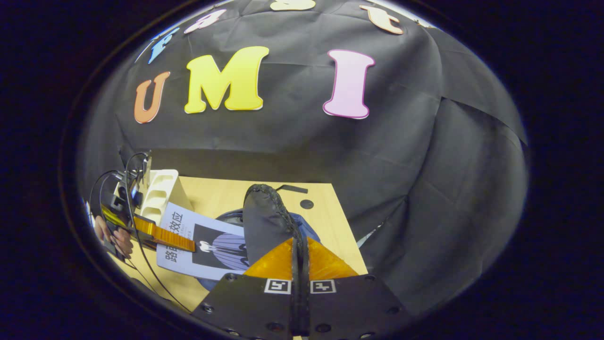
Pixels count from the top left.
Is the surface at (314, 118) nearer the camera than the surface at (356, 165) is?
yes
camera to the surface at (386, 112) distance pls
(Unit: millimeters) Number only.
478
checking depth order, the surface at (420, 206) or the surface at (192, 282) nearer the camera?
surface at (192, 282)
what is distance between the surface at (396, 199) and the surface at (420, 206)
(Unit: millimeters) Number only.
156
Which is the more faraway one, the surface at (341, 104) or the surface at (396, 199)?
surface at (396, 199)
